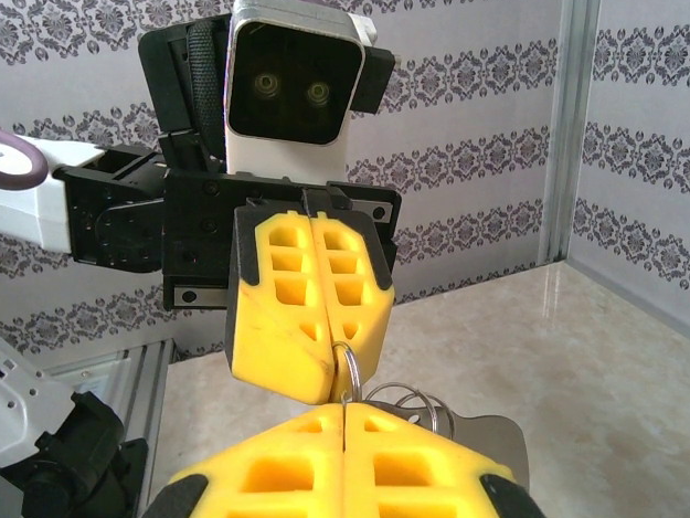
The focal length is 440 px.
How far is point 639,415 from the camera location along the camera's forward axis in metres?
0.483

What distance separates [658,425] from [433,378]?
0.823ft

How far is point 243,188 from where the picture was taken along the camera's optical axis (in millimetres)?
169

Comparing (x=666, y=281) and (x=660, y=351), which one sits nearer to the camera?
(x=660, y=351)

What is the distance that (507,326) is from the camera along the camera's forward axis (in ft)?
2.144

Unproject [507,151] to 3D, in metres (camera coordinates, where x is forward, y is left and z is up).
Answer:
(0.752, -0.281, 0.185)

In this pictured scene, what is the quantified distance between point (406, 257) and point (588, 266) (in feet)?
1.089

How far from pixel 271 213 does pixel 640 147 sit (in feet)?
2.254

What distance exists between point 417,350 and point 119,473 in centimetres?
40.1

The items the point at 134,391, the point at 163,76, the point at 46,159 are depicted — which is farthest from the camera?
the point at 134,391

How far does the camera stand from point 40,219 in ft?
0.813

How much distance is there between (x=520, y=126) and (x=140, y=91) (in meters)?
0.592

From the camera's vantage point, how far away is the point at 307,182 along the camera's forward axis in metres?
0.194

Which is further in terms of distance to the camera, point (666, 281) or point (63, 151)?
point (666, 281)

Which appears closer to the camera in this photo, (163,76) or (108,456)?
(163,76)

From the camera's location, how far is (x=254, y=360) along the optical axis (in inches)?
5.10

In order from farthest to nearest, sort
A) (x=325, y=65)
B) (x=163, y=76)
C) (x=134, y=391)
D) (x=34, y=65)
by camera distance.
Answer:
(x=134, y=391), (x=34, y=65), (x=163, y=76), (x=325, y=65)

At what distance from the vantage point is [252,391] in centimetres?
59.7

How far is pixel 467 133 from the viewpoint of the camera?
2.356 feet

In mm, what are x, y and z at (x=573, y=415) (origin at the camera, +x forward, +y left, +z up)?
(496, -264, -181)

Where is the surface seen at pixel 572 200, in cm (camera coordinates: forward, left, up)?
(79.4, -41.7, 10.7)

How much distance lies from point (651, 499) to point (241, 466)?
1.614 ft

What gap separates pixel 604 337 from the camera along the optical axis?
604 millimetres
